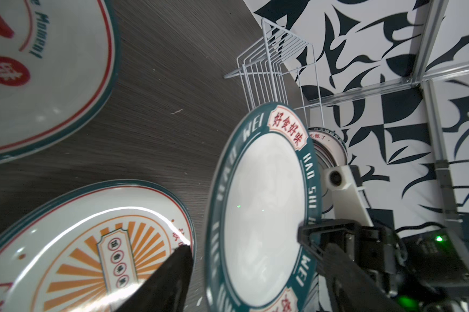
How distant is the lettered plate at (253, 169) from the gripper fingertips?
around 0.063 m
